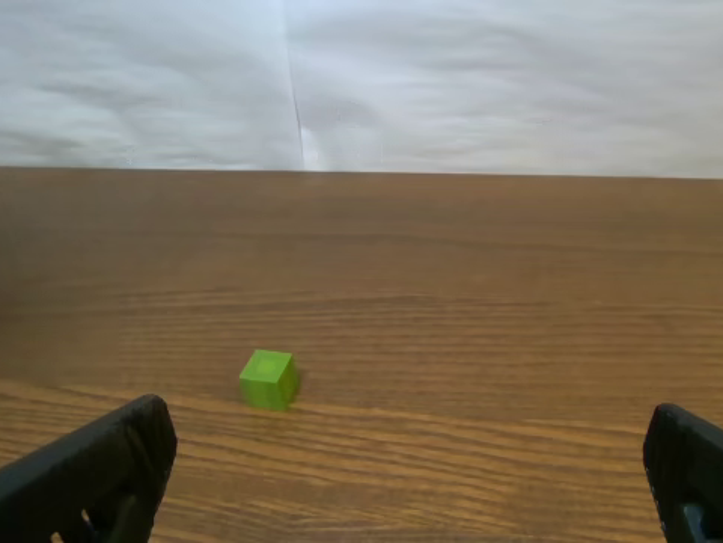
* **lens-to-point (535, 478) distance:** 26.4 cm
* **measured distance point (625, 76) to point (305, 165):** 40.1 cm
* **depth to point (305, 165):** 66.6 cm
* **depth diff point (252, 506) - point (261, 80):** -34.6 cm
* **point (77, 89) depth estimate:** 67.7 cm
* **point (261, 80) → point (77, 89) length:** 25.5 cm
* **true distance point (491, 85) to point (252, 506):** 49.3 cm
